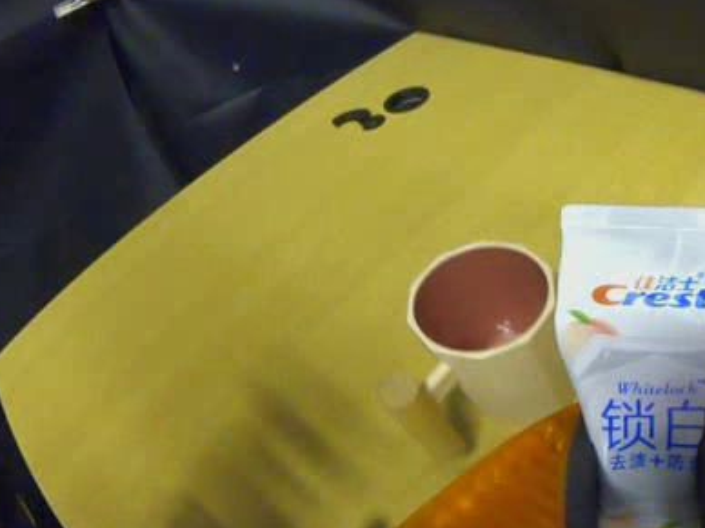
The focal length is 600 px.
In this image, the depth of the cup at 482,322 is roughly 12.9 inches.
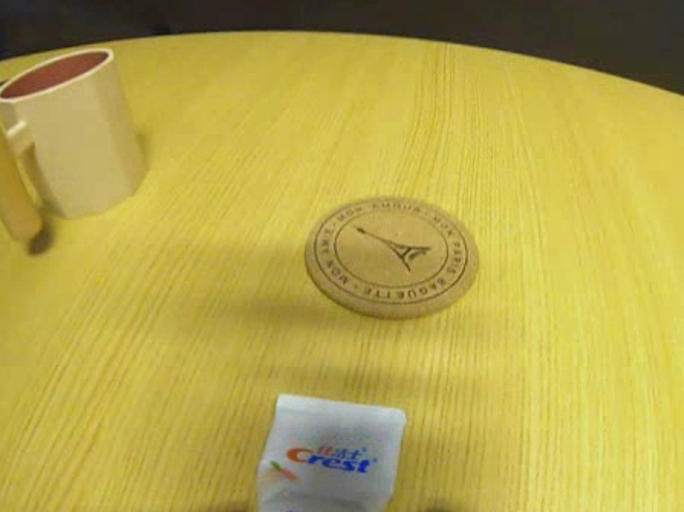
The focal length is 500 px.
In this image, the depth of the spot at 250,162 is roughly 13.3 inches.
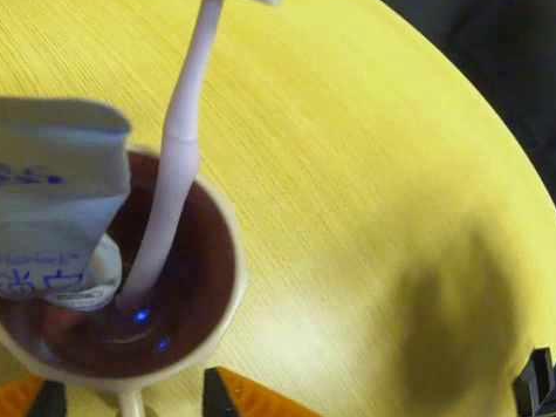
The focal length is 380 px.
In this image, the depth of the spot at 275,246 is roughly 8.1 inches.
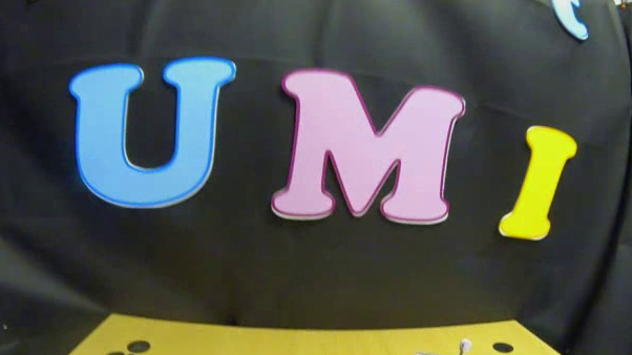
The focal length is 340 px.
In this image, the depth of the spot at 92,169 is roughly 21.3 inches.
